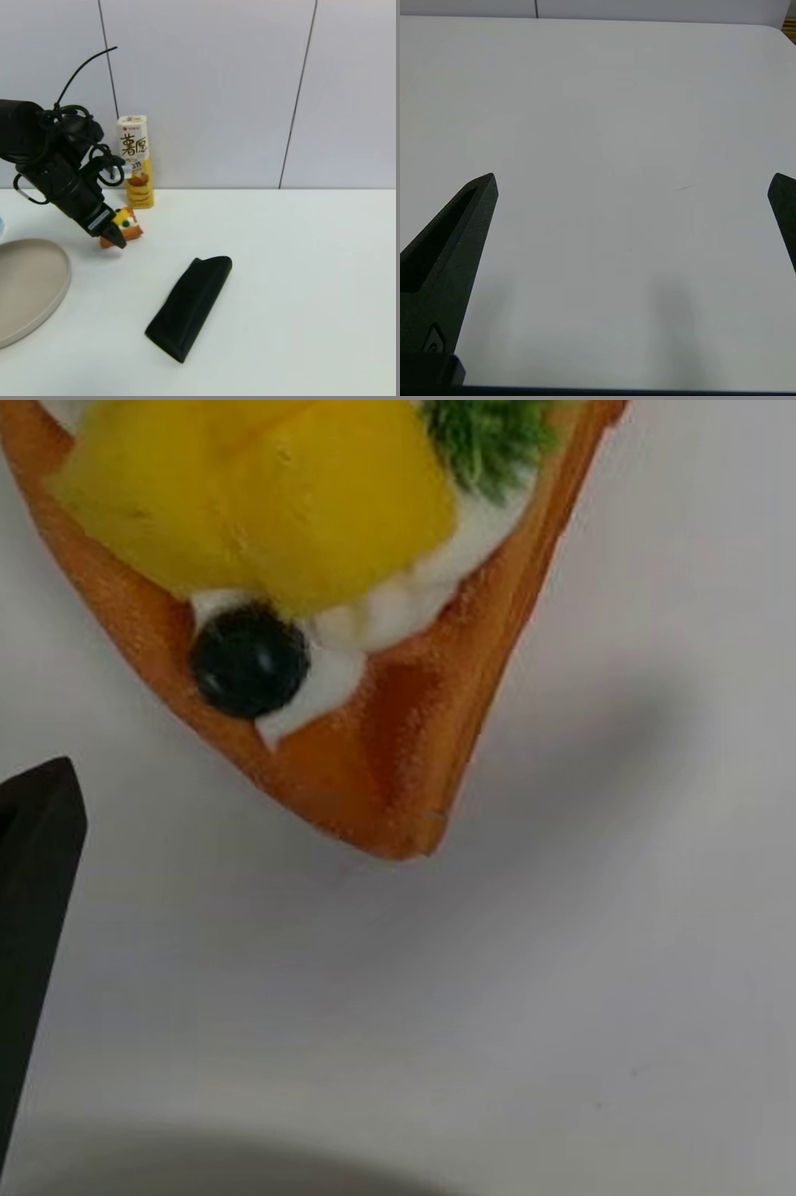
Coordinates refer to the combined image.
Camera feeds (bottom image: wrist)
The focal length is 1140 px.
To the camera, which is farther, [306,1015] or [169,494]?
[306,1015]

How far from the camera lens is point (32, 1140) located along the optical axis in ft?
0.665

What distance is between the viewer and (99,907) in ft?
0.619

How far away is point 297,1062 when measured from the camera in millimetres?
193

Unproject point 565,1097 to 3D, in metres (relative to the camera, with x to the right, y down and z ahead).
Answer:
(0.029, 0.051, 0.191)

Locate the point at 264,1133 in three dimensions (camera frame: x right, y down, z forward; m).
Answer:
(-0.023, 0.059, 0.198)

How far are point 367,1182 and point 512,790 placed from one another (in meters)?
0.076

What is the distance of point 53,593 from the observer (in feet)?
0.575

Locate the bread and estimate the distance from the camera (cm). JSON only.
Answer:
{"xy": [309, 481], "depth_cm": 11.2}

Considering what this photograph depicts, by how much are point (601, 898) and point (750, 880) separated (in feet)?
0.078

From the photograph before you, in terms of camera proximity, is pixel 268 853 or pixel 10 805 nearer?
pixel 10 805

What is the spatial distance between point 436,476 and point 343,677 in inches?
1.00

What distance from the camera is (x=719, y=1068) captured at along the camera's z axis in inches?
7.35

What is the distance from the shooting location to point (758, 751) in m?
0.172

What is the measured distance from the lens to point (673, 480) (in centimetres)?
16.2

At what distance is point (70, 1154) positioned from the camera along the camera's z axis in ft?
0.665

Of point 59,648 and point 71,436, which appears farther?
point 59,648

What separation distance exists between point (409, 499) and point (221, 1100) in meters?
0.119
